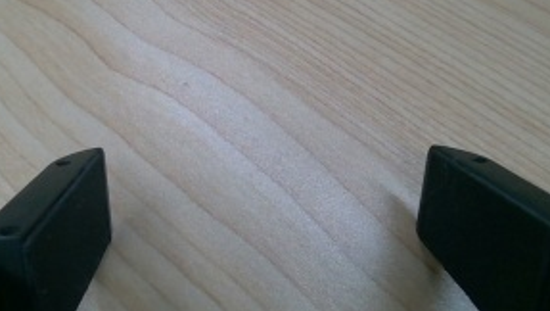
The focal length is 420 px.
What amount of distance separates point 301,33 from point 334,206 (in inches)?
2.35

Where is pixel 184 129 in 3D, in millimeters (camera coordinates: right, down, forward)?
(-26, -7, 116)

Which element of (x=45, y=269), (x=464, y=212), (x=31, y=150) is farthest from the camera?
(x=31, y=150)

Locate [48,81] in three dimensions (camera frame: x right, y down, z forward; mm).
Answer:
(-68, -22, 118)

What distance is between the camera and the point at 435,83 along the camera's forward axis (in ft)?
0.436

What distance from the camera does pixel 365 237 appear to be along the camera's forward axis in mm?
107

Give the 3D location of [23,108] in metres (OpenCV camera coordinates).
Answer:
(-0.073, -0.014, 0.113)

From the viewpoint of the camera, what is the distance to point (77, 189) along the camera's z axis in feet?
0.236

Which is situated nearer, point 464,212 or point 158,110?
point 464,212

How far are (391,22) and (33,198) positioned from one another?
12.3 cm

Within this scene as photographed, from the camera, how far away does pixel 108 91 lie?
119 millimetres

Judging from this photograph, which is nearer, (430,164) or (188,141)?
(430,164)

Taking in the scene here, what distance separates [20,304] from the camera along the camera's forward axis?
0.058 metres

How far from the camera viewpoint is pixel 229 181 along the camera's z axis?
0.362 ft

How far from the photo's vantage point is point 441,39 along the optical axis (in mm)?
142

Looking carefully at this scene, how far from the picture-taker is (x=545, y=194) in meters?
0.074

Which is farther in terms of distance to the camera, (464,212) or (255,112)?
(255,112)

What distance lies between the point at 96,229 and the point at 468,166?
2.87 inches

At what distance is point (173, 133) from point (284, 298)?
0.053m

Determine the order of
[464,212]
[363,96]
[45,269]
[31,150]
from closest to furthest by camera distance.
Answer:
[45,269] → [464,212] → [31,150] → [363,96]

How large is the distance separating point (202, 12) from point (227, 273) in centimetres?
8.6

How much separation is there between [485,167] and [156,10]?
0.354 ft

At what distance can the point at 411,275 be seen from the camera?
105 millimetres
